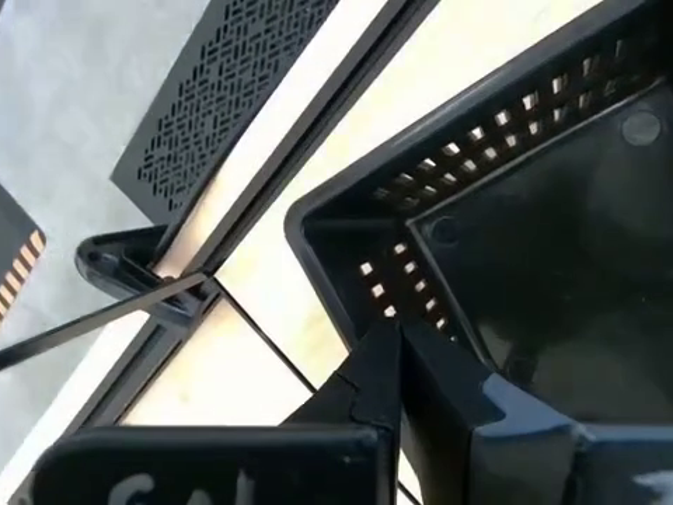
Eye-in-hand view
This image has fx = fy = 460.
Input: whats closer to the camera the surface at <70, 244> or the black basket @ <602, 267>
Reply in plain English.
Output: That's the black basket @ <602, 267>.
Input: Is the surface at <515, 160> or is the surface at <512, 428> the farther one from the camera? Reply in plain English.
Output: The surface at <515, 160> is further away.
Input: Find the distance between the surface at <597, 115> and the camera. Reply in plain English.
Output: Looks like 14.7 cm.
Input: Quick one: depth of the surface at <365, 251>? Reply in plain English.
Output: Depth: 14.0 cm.
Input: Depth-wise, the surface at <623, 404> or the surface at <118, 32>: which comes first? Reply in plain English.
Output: I'd say the surface at <623, 404>.
